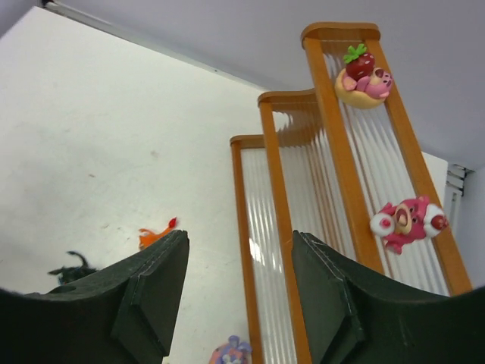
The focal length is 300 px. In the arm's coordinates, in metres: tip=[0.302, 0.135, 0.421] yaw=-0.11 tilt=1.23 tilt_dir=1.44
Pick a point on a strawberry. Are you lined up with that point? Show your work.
Strawberry: pixel (359, 61)
Going straight down, the gripper lands at: (220, 273)
Gap right in the image ≈ 0.140 m
Gap up in the image ≈ 0.203 m
Image right, in the arm's axes = (cos(yaw), sin(yaw)) = (cos(-0.11), sin(-0.11)) = (0.994, -0.110)
Image up, in the arm's axes = (-sin(yaw), cos(yaw)) = (0.110, 0.994)
Move = gap right * image right + gap up * image up = 0.140 * (0.994, -0.110) + 0.203 * (0.110, 0.994) = (0.161, 0.186) m
Target = tip + move = (0.302, 0.135) + (0.161, 0.186) = (0.463, 0.321) m
Length of the move = sqrt(0.161^2 + 0.186^2) = 0.246 m
Lined up (within 0.02 m)? 0.246 >= 0.02, so no
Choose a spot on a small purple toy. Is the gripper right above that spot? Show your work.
Small purple toy: pixel (235, 352)
Going straight down, the gripper lands at: (220, 273)
Gap right in the image ≈ 0.025 m
Gap up in the image ≈ -0.119 m
Image right, in the arm's axes = (cos(yaw), sin(yaw)) = (cos(-0.11), sin(-0.11)) = (0.994, -0.110)
Image up, in the arm's axes = (-sin(yaw), cos(yaw)) = (0.110, 0.994)
Move = gap right * image right + gap up * image up = 0.025 * (0.994, -0.110) + (-0.119) * (0.110, 0.994) = (0.012, -0.121) m
Target = tip + move = (0.302, 0.135) + (0.012, -0.121) = (0.314, 0.014) m
Length of the move = sqrt(0.012^2 + (-0.121)^2) = 0.122 m
Lined up (within 0.02 m)? 0.122 >= 0.02, so no
